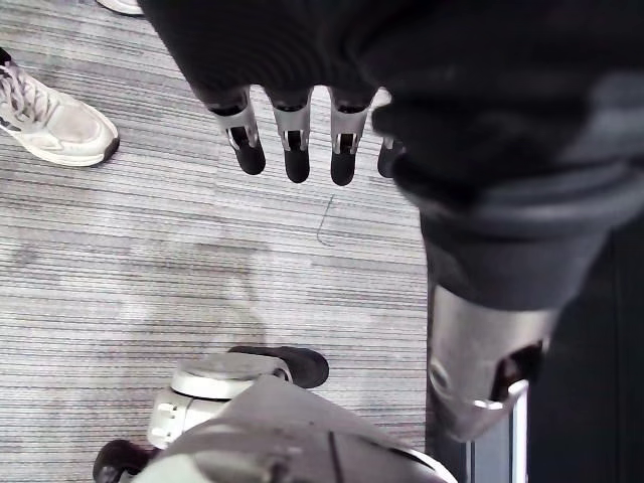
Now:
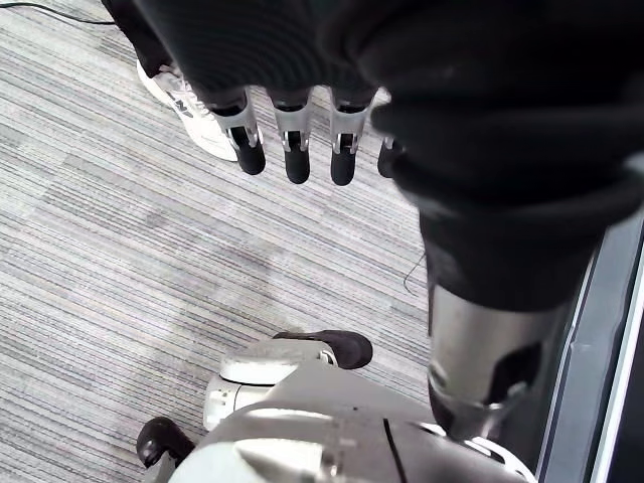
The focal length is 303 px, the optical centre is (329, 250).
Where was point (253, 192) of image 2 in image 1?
[127, 194]
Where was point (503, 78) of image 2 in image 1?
on the gripper
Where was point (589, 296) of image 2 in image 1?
hidden
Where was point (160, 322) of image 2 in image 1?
[70, 361]
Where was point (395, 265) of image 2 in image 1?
[306, 224]
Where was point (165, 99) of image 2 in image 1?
out of view
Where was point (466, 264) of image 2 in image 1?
on the gripper
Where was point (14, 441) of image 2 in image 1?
out of view
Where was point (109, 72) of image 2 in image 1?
out of view
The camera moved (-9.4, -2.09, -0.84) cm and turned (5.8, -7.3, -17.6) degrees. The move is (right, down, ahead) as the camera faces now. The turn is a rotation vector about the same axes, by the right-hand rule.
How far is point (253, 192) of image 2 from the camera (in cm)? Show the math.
Same point in image 1: (127, 194)
Lens distortion: small
With the camera's turn undone = (127, 194) rotated by (-5.8, 7.3, 17.6) degrees = (201, 180)
Disparity in x = 201 - 253 = -52 px
Pixels from centre = 201 - 329 = -128 px
Depth = (focal length · move right - pixels from centre · move ahead) / disparity = (303 · (-9.4) - (-128) · (-0.84)) / (-52) = (-2848.2 - 107.52) / (-52) = -2955.72 / (-52) = 56.8 cm
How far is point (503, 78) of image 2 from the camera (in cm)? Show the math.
Same point in image 1: it moves with the camera, so can't triangulate
Depth by eye ≈ 4.4 cm
